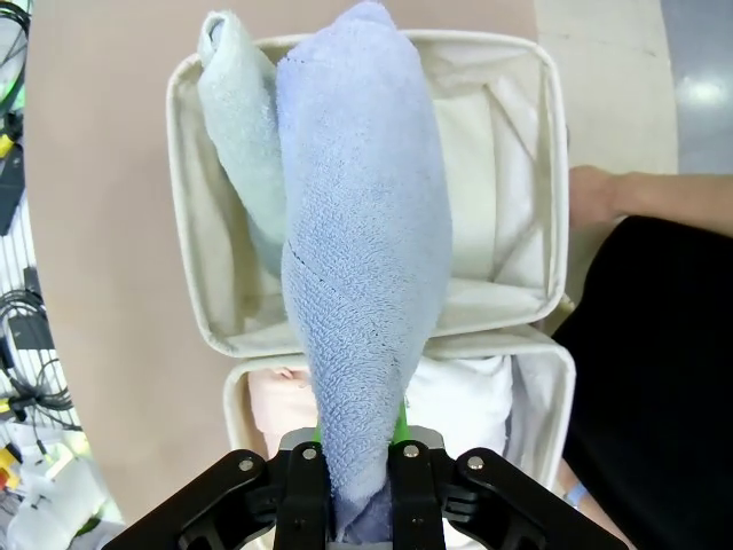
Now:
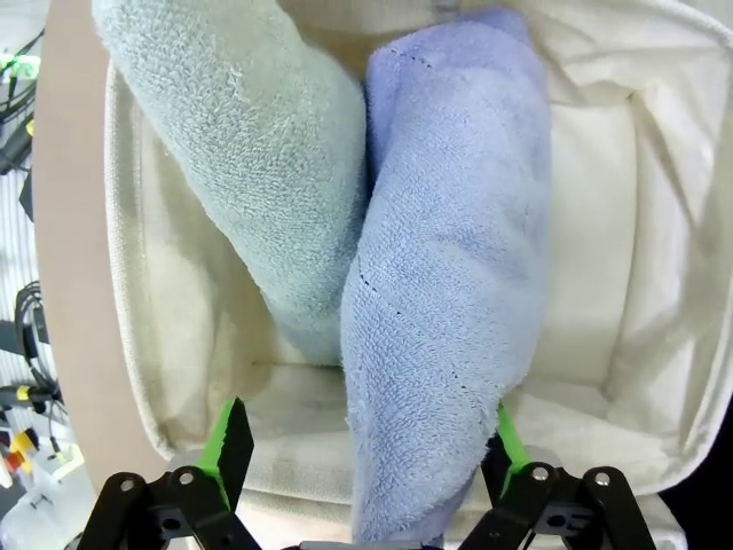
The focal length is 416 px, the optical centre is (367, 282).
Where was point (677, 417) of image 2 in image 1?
[540, 278]
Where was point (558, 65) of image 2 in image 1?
[433, 79]
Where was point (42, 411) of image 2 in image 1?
[23, 420]
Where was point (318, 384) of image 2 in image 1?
hidden
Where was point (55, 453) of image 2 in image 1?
[43, 456]
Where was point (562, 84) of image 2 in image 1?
[437, 88]
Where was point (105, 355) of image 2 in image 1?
[109, 327]
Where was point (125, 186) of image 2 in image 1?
[182, 167]
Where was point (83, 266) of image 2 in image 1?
[84, 254]
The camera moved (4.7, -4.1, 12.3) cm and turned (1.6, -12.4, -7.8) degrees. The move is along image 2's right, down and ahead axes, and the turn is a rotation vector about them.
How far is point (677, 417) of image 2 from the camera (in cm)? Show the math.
Match in image 1: (540, 278)
Lens distortion: too large to triangulate
Estimated depth ≈ 16.6 cm
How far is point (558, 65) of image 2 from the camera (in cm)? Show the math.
Match in image 1: (433, 79)
Lens distortion: too large to triangulate
Estimated depth ≈ 17.5 cm
